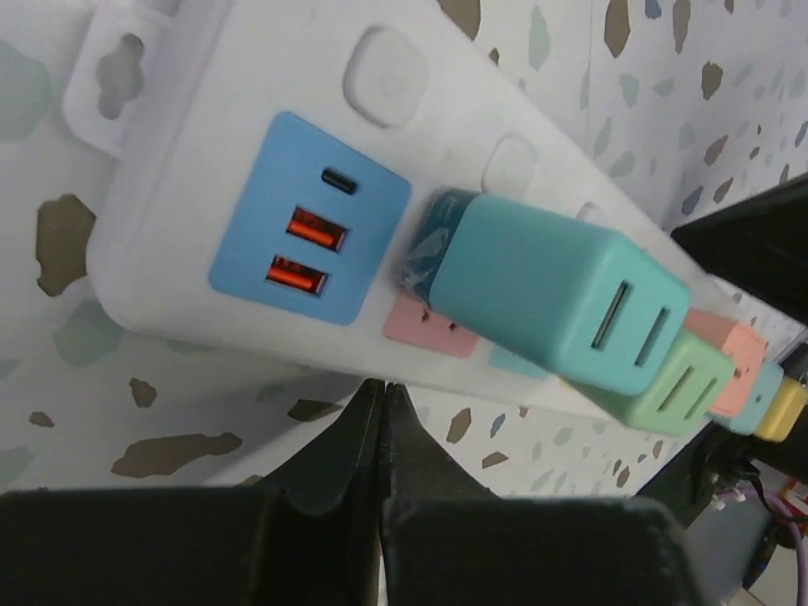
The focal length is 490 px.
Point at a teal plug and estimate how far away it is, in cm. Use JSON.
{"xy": [559, 289], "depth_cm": 8.1}
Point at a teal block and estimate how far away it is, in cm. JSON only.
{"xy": [745, 423], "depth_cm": 18.2}
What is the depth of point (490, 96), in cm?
10.7
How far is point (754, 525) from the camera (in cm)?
67.2
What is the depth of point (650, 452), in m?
0.342
